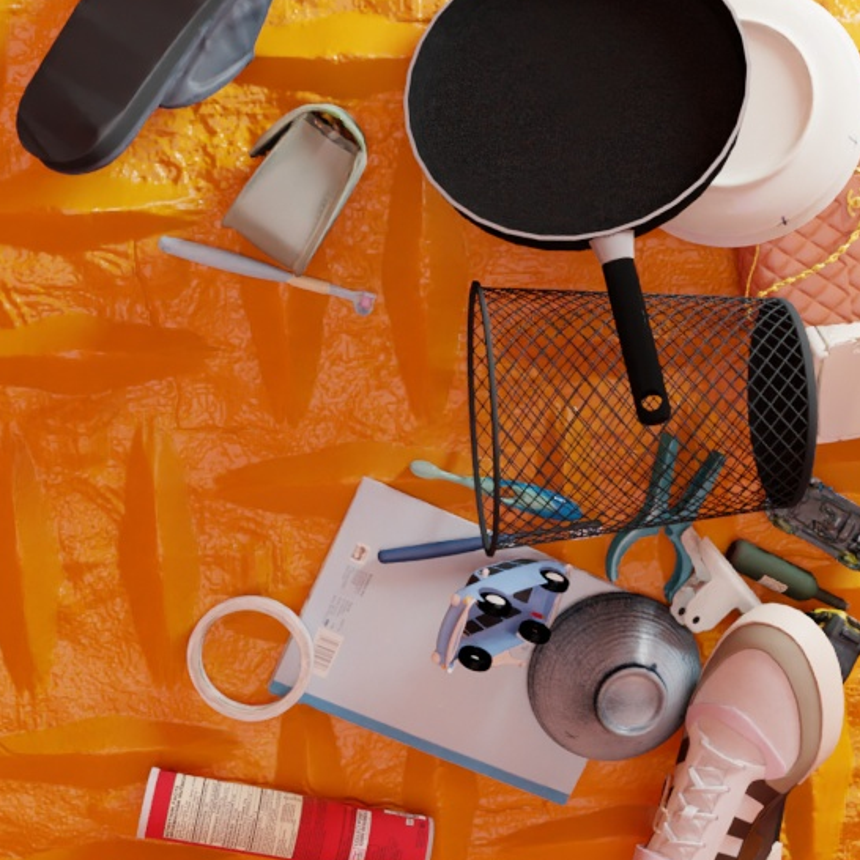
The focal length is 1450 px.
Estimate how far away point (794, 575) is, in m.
1.09
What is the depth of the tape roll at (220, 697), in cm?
106.8
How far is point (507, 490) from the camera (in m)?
1.06
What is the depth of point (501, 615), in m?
0.99
